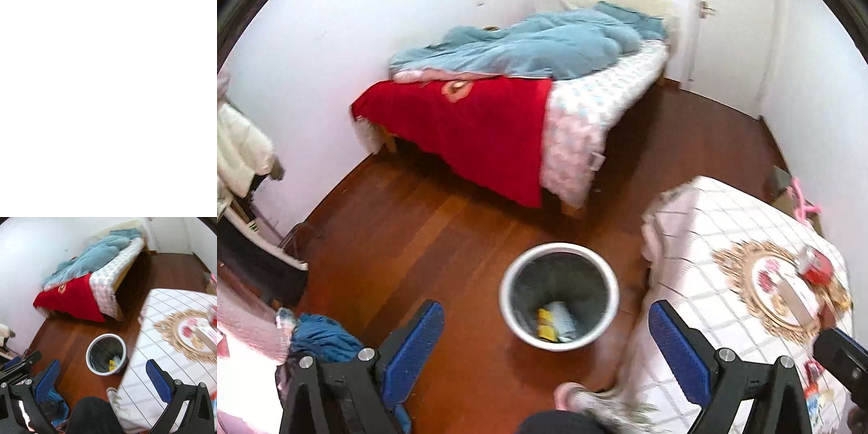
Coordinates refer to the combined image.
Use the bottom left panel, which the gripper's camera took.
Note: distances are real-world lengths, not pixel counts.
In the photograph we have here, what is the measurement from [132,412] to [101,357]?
51.5 cm

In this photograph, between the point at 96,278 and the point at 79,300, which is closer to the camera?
the point at 96,278

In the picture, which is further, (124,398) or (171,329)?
(171,329)

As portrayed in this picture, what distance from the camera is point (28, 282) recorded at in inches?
50.60

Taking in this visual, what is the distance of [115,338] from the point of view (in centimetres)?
60.2

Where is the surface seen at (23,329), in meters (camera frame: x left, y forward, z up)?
(1.468, 1.345, -0.054)

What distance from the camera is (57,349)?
1.158m

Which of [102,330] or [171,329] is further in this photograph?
[102,330]

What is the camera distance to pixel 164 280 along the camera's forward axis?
1.125m

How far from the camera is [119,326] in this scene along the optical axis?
39.21 inches

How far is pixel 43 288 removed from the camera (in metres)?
1.353

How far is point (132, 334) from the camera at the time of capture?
87.8cm

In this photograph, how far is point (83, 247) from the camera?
7.064 feet

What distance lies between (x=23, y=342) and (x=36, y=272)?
1.303 m

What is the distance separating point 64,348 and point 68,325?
36.1cm

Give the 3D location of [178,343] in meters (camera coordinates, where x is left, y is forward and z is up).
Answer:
(-0.231, 0.276, -0.055)

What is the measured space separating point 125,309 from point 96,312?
343 mm
